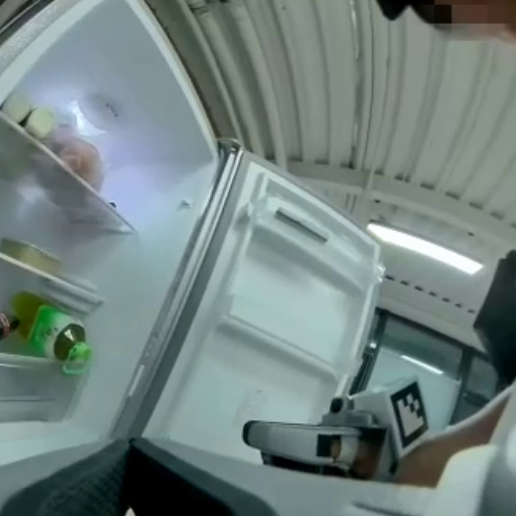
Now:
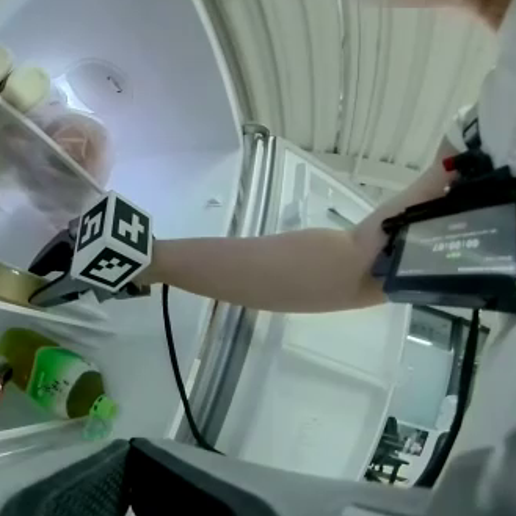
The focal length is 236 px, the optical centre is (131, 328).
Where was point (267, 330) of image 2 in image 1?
[211, 304]
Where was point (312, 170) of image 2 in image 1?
[274, 178]
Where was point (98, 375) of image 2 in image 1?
[79, 327]
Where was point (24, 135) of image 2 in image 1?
[39, 152]
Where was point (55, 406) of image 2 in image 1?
[46, 348]
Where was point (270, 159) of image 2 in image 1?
[236, 169]
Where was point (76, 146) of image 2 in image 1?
[74, 161]
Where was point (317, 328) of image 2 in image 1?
[262, 309]
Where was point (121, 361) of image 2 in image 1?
[102, 323]
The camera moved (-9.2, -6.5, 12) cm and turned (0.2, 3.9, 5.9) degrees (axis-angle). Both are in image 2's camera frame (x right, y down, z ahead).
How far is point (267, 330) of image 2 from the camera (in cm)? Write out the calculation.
Same point in image 1: (211, 304)
Lens distortion: too large to triangulate
Estimated depth: about 34.3 cm
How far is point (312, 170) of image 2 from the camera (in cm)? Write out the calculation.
Same point in image 1: (274, 178)
Lens distortion: too large to triangulate
Estimated depth: about 33.5 cm
